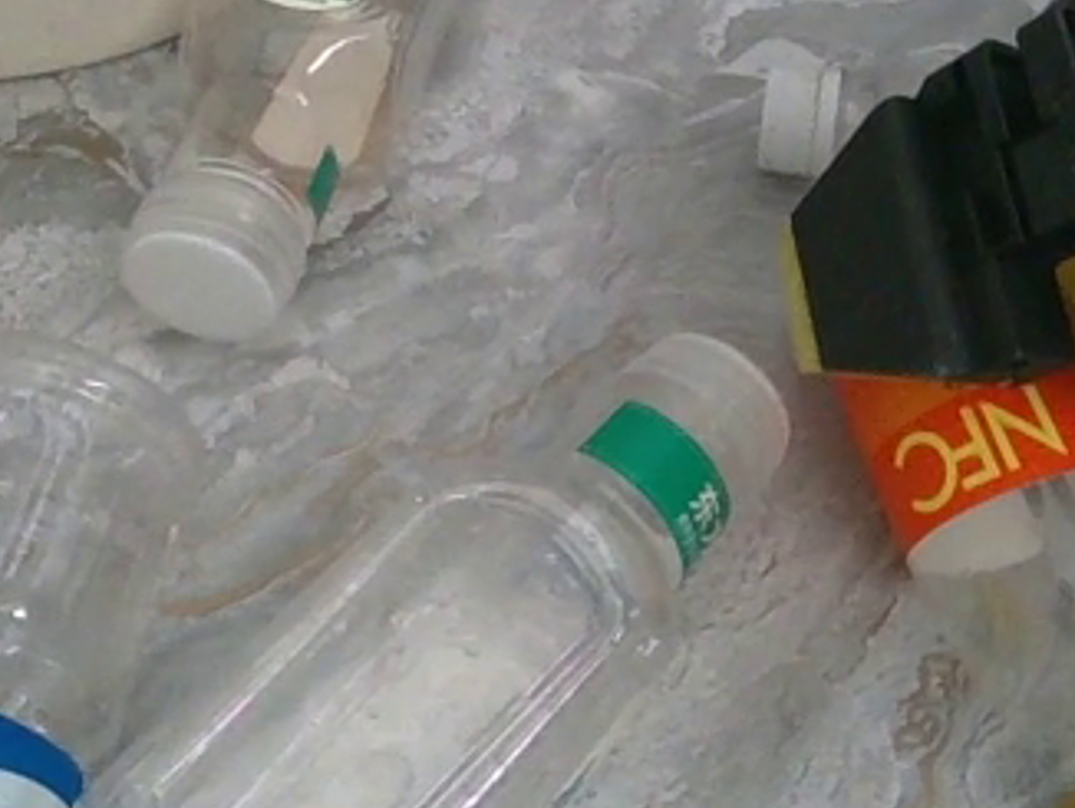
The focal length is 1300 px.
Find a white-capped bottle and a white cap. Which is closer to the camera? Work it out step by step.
White-capped bottle: at (331, 803), depth ≈ 20.4 cm
White cap: at (215, 252), depth ≈ 29.3 cm
Depths: 20.4 < 29.3
Answer: white-capped bottle
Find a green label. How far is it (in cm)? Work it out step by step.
Position in the image: (641, 443)
Endpoints: (614, 417), (717, 533)
Apparent span = √((717 - 614)² + (533 - 417)²) = 155 px
Actual span ≈ 3.2 cm
Depth = focal length · actual span / apparent span = 1300 · 3.2 / 155 = 26.8 cm
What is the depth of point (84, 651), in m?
0.224
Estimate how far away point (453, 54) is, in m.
0.409
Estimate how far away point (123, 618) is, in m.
0.237
